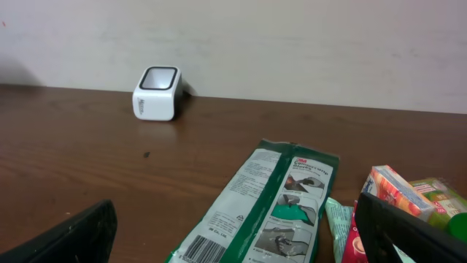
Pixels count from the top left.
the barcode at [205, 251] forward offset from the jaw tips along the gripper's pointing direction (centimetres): 9.6
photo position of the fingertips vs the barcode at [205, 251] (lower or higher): higher
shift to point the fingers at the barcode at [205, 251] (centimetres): left by 2.7 / down by 14.2
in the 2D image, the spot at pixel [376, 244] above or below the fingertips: below
